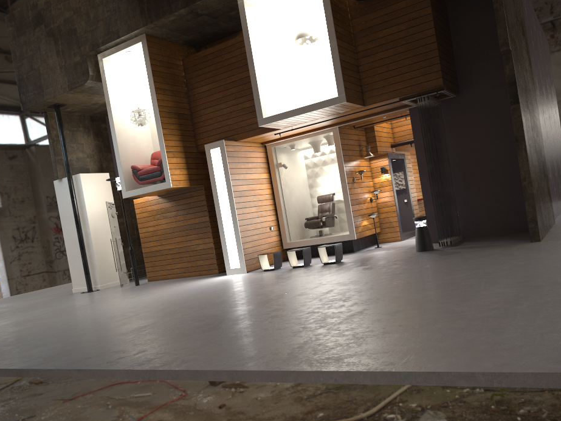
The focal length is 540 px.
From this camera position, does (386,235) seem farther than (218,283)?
Yes

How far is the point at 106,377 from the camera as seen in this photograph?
4920mm

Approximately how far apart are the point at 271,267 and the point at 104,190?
610 cm

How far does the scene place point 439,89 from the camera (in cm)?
1049

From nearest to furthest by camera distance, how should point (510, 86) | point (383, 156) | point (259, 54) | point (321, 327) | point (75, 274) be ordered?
point (321, 327), point (510, 86), point (259, 54), point (383, 156), point (75, 274)

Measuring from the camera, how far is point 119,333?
270 inches

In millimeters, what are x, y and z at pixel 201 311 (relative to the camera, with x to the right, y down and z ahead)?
(-1121, 1427, 7566)

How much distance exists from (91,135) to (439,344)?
46.9ft

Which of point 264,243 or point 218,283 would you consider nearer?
point 218,283

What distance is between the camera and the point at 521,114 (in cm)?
908

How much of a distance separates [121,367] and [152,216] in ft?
31.7

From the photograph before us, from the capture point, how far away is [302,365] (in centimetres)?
396

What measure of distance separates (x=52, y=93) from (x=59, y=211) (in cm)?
333

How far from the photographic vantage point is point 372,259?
35.1 ft

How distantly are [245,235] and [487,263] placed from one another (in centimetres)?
615

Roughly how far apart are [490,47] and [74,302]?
10488 mm

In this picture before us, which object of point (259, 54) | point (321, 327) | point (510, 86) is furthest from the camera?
point (259, 54)

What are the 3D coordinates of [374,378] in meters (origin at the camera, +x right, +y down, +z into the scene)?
(0.63, 1.13, 3.56)

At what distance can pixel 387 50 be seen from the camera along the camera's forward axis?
10759mm

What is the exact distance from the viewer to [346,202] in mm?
12794

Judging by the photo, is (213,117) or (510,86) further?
(213,117)

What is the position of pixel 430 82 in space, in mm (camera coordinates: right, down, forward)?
(2839, -2424, 10388)

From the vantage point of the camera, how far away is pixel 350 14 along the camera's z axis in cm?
1110
